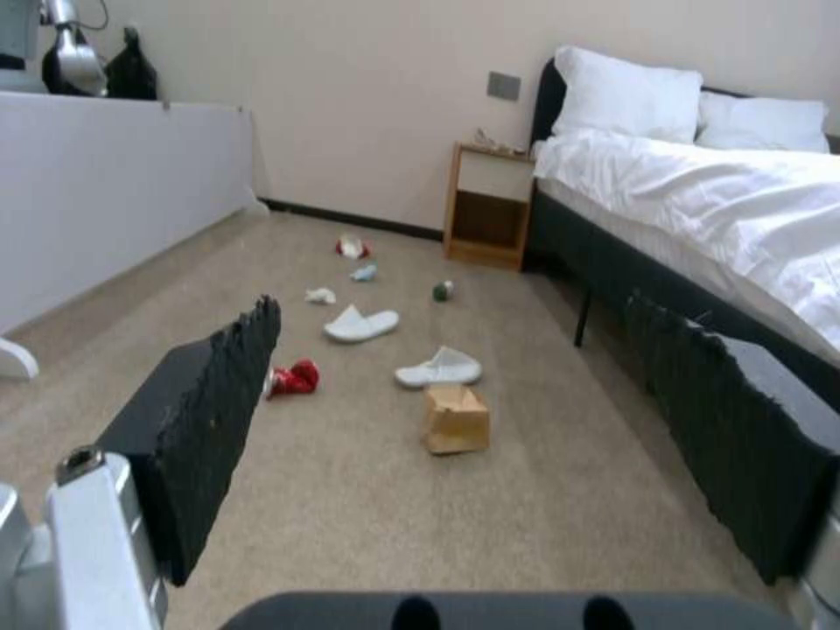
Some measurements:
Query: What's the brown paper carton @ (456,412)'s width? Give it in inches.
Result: Approximately 5.4 in.
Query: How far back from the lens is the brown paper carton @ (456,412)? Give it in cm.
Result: Approximately 91.5 cm.
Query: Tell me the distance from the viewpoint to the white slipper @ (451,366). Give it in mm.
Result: Approximately 1199 mm.
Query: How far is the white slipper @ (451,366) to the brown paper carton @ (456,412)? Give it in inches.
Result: Approximately 11.4 in.
